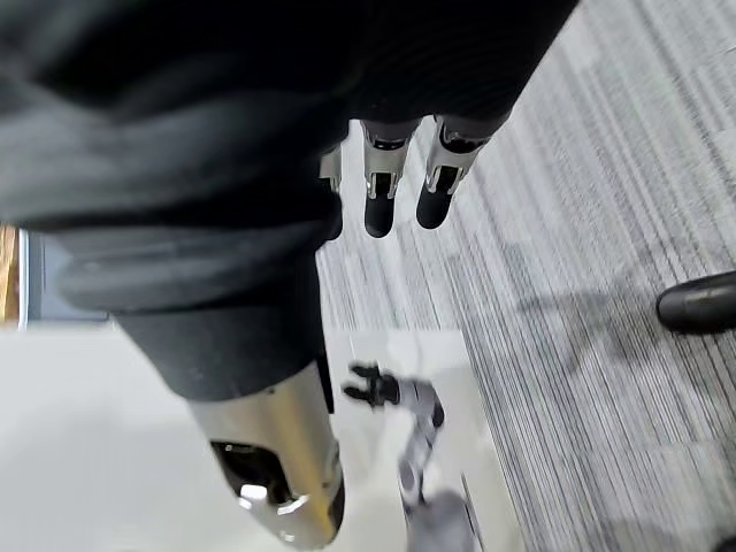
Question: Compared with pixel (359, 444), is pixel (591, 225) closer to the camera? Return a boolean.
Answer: False

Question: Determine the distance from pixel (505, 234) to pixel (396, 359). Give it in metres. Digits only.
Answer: 0.334

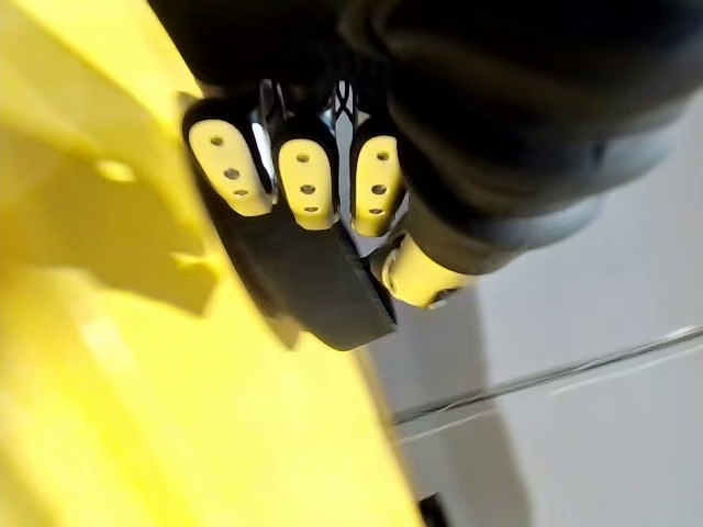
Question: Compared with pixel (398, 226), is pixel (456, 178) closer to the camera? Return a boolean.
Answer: True

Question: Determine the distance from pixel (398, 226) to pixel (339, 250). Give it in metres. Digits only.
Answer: 0.047

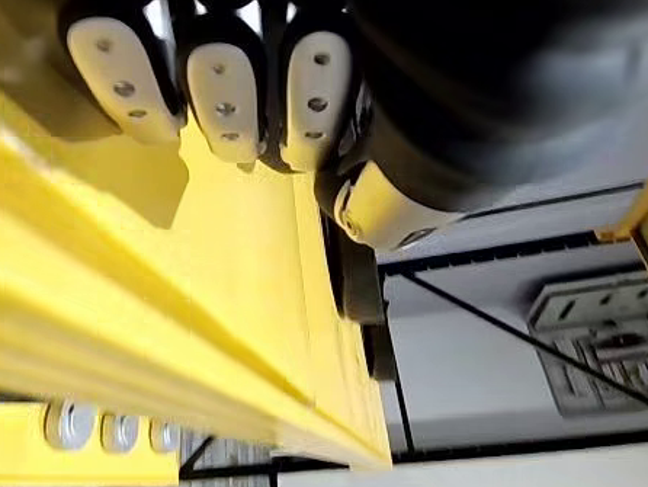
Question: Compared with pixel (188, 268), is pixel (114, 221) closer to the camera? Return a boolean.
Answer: True

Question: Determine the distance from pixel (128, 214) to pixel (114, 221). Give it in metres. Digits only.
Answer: 0.006

